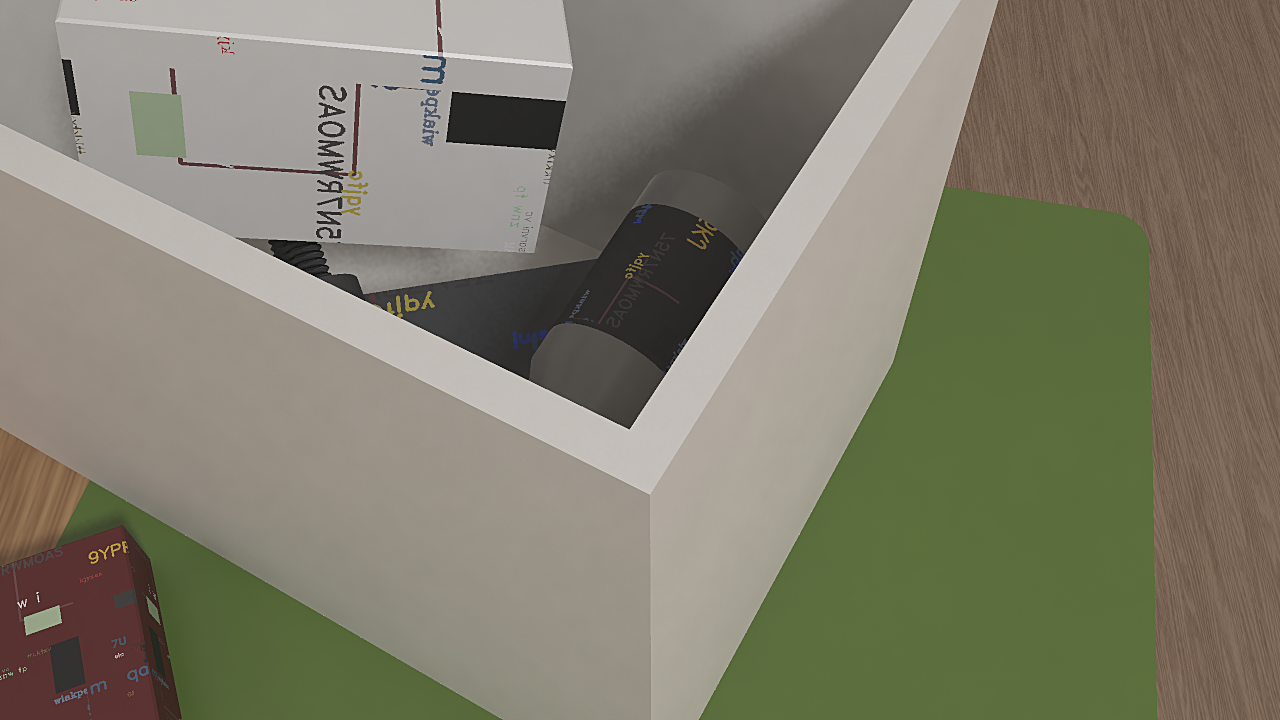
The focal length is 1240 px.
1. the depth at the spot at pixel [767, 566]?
41.5 cm
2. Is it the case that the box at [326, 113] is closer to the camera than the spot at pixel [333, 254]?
yep
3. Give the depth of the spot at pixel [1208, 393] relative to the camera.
155.9 cm
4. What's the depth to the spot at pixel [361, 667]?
43.2 cm
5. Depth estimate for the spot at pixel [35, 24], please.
41.8 cm
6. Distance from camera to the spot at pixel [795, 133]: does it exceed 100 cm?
nope
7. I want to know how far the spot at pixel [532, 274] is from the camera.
43.1 cm
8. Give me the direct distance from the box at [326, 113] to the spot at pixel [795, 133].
15.8 cm
